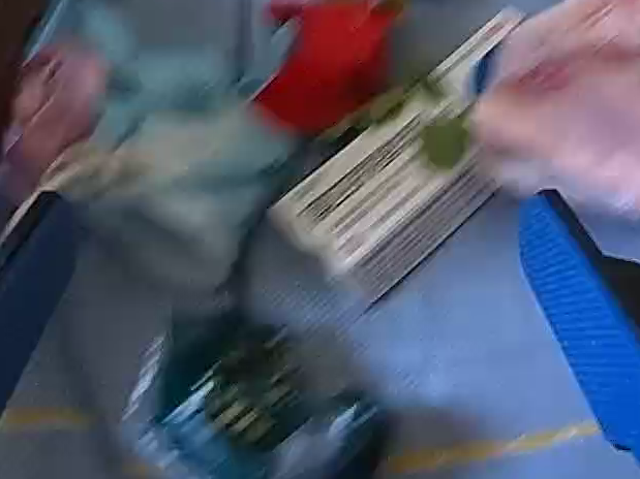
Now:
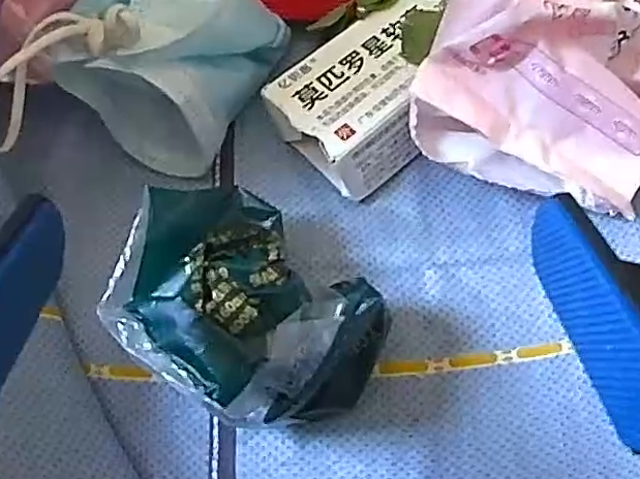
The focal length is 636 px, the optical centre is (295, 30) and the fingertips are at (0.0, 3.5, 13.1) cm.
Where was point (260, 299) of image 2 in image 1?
[272, 413]
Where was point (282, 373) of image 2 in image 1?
[296, 475]
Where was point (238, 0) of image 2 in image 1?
[243, 123]
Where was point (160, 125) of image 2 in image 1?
[175, 249]
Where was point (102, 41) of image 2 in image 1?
[116, 175]
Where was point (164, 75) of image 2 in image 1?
[176, 204]
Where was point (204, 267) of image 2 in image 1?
[220, 386]
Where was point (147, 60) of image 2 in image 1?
[159, 190]
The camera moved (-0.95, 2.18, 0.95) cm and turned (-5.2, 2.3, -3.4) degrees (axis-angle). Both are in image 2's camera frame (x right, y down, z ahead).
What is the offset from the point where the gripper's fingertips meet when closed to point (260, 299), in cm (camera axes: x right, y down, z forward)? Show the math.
Match in image 1: (272, 413)
Lens distortion: too large to triangulate
Depth by eye ≈ 13.6 cm
Right of the camera ≈ -0.8 cm
Down from the camera ≈ 6.2 cm
Offset = (right, down, depth) − fingertips = (-0.8, 6.2, 13.6) − (0.0, 3.5, 13.1) = (-0.8, 2.7, 0.5) cm
Between the fingers? no
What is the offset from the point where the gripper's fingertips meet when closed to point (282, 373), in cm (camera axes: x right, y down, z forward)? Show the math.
Match in image 1: (296, 475)
Lens distortion: too large to triangulate
Depth by eye ≈ 12.6 cm
Right of the camera ≈ -0.3 cm
Down from the camera ≈ 7.6 cm
Offset = (right, down, depth) − fingertips = (-0.3, 7.6, 12.6) − (0.0, 3.5, 13.1) = (-0.3, 4.1, -0.5) cm
Between the fingers? no
